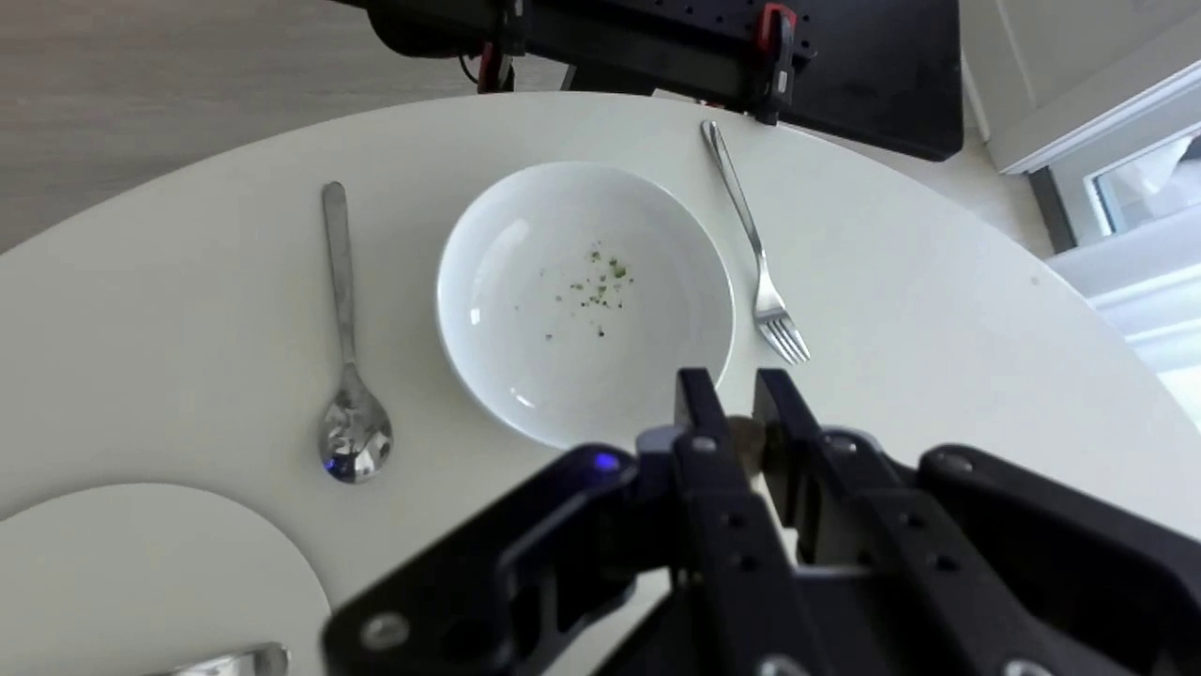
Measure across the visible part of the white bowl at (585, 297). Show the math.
Physical size: about 17.5 cm
Edge pixels: (475, 397), (686, 210)
Size in pixels = sqrt((686 - 475)^2 + (397 - 210)^2) = 282 px
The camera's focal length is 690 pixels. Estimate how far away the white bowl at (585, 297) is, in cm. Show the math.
Distance from the camera = focal length * physical size / size in pixels = 690 * 17.5 / 282 = 42.8 cm
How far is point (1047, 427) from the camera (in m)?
0.537
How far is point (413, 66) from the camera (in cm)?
122.2
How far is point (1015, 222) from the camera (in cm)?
166.5
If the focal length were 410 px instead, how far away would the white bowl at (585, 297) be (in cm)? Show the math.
Distance from the camera = focal length * physical size / size in pixels = 410 * 17.5 / 282 = 25.4 cm
